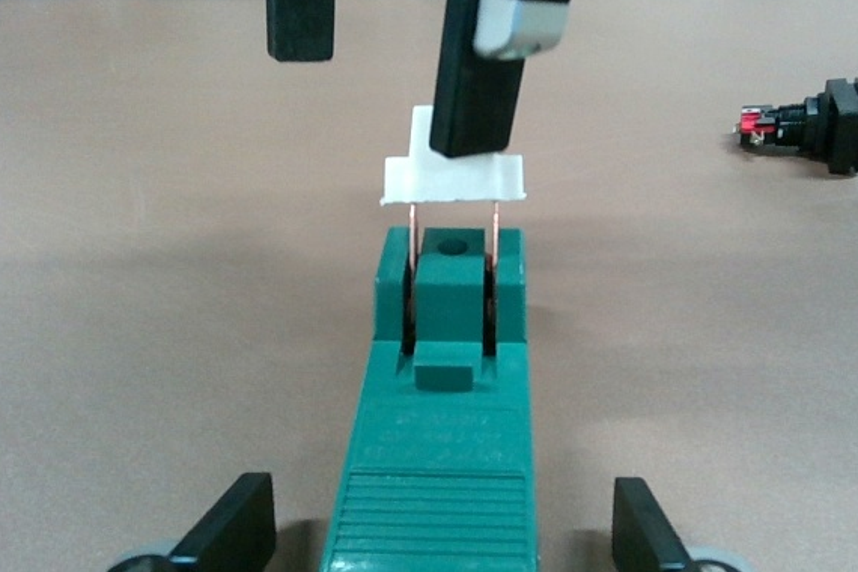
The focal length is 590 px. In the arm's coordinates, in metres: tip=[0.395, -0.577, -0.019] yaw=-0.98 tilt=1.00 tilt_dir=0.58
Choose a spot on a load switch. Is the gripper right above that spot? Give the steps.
Load switch: at (431, 482)
Going straight down, the gripper lands at: (445, 511)
Error right in the image ≈ 0.000 m
Error up in the image ≈ -0.017 m, after correcting for the viewing angle (in raw pixels, the point is above the landing spot)
Image right, in the arm's axes = (cos(yaw), sin(yaw)) = (cos(-0.98), sin(-0.98)) = (0.557, -0.830)
Image up, in the arm's axes = (-sin(yaw), cos(yaw)) = (0.830, 0.557)
Move = error right × image right + error up × image up = 0.000 × (0.557, -0.830) + (-0.017) × (0.830, 0.557) = (-0.014, -0.009) m
New position = tip + move = (0.395, -0.577) + (-0.014, -0.009) = (0.381, -0.586) m
Length of the move = √((-0.014)² + (-0.009)²) = 0.017 m
Lined up (within 0.02 m)? 0.017 < 0.02, so yes
